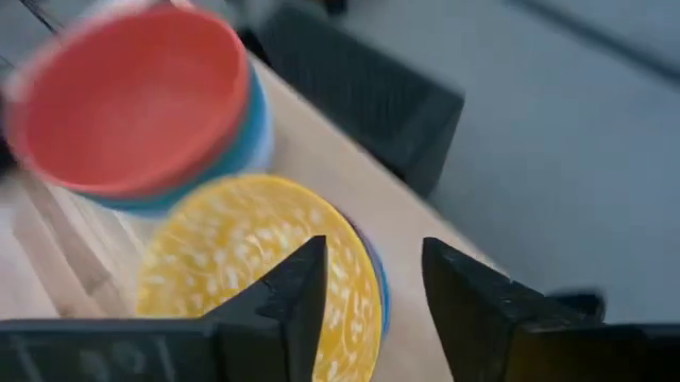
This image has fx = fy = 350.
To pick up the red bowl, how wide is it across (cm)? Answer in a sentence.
Edge to edge, the red bowl spans 14.3 centimetres.
